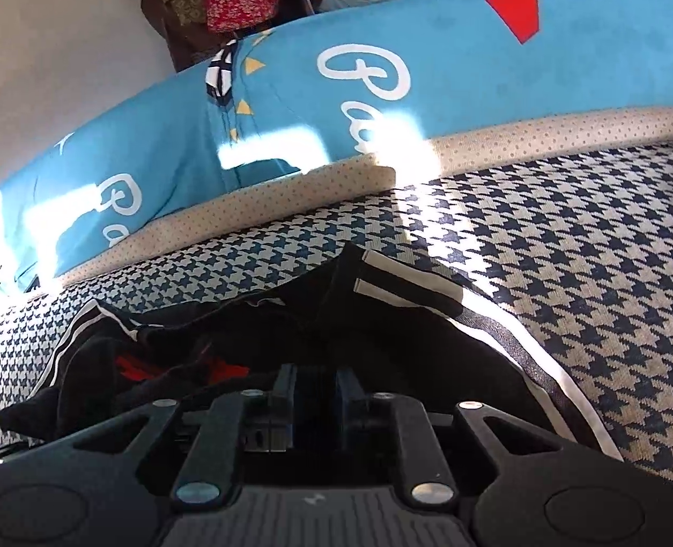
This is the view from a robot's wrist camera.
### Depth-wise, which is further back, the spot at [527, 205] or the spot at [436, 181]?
the spot at [436, 181]

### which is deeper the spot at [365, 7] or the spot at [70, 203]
the spot at [70, 203]

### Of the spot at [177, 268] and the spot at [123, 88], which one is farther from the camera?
the spot at [123, 88]

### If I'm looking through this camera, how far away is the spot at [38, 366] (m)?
0.354 m

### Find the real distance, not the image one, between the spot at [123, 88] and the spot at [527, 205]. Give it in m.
1.334 m

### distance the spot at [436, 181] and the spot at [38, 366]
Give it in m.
0.471 m

